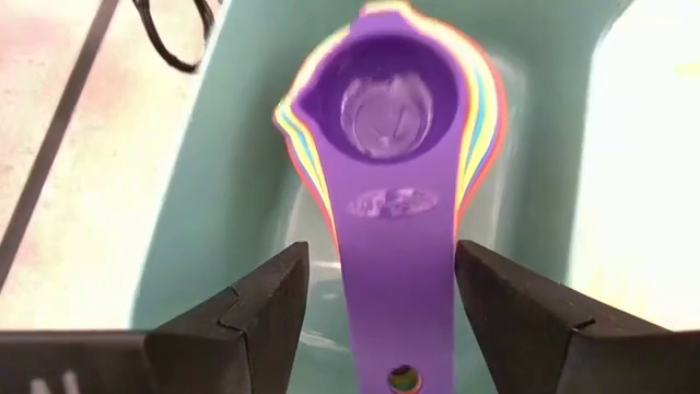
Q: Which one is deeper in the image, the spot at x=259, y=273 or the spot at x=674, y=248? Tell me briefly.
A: Probably the spot at x=674, y=248.
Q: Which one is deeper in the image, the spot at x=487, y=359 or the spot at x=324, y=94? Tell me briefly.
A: Probably the spot at x=324, y=94.
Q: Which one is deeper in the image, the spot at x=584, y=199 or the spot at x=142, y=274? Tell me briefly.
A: Probably the spot at x=584, y=199.
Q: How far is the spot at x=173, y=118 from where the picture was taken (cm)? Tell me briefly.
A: Approximately 21.0 cm.
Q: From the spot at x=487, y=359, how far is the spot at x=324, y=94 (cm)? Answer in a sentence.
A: I'd say 8.7 cm.
